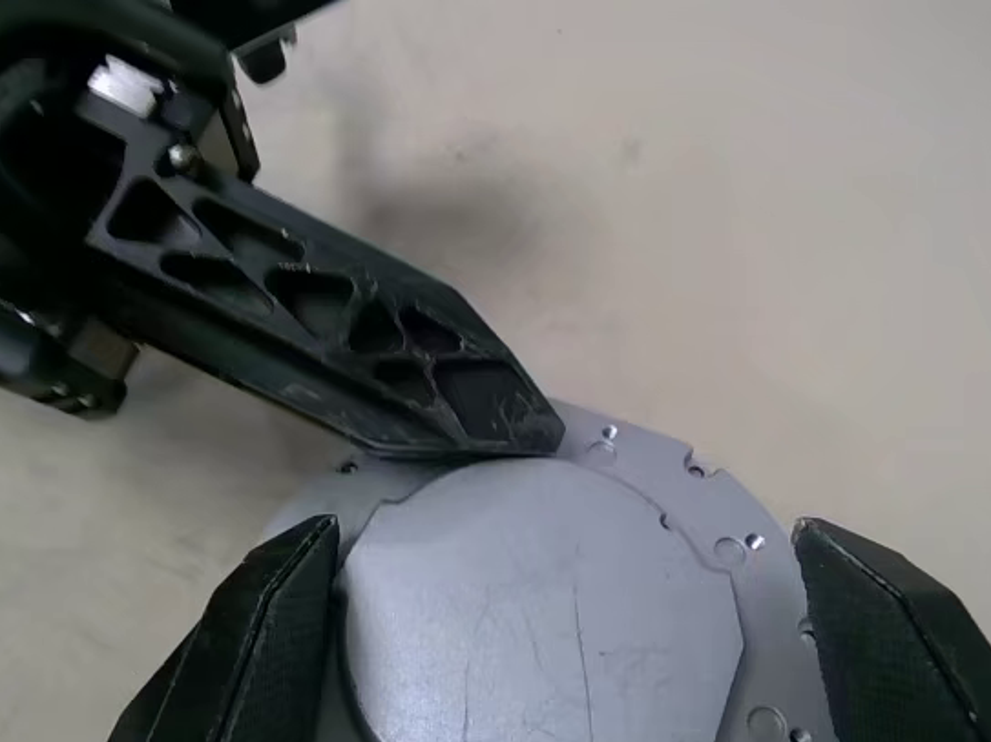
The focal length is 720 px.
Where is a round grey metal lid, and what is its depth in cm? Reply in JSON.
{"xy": [542, 642], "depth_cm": 9.3}
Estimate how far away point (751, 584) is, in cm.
10.4
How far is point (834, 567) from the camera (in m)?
0.089
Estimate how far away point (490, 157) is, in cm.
21.8
